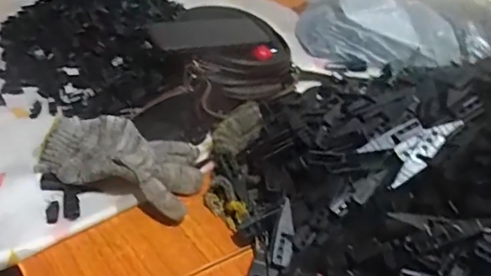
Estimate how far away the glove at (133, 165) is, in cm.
57.7
